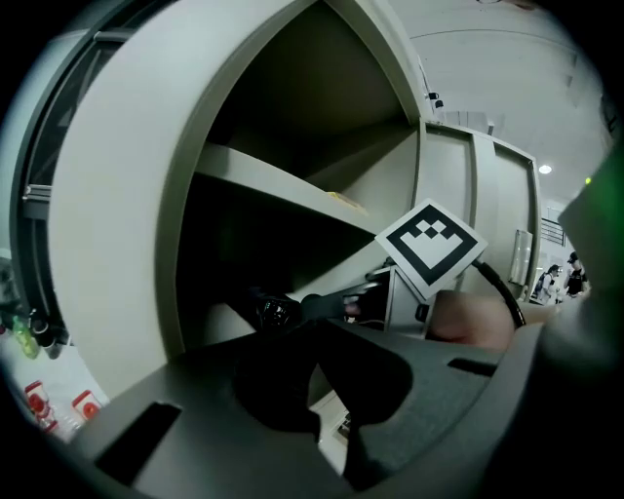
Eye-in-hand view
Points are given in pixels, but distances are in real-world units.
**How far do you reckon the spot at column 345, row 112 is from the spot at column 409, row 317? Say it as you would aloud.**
thirty-eight centimetres

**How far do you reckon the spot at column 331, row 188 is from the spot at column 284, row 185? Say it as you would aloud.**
twenty-six centimetres

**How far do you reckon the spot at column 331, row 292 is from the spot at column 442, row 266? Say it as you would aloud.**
twenty-six centimetres

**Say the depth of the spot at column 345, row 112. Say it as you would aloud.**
twenty-five centimetres

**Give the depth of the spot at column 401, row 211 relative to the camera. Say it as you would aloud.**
twenty-two centimetres

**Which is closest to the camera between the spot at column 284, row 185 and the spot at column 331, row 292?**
the spot at column 284, row 185

